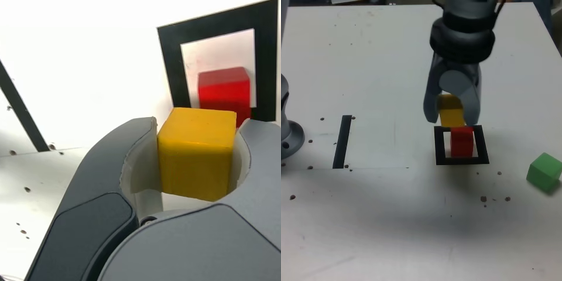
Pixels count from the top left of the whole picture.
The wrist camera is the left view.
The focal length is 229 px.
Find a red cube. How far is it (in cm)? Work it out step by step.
Position in the image: (224, 92)
Edges: (198, 97), (250, 97)
Span in pixels = 250 - 198 = 52 px
True span: about 3.9 cm
Distance = focal length * true span / span in pixels = 229 * 3.9 / 52 = 17.2 cm
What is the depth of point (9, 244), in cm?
44.2
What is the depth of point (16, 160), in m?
0.32
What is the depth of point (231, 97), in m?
0.18
